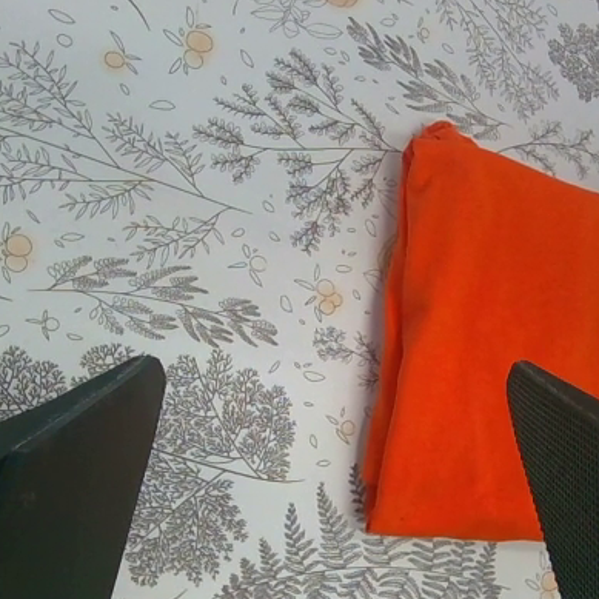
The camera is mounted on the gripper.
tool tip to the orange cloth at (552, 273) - 217mm
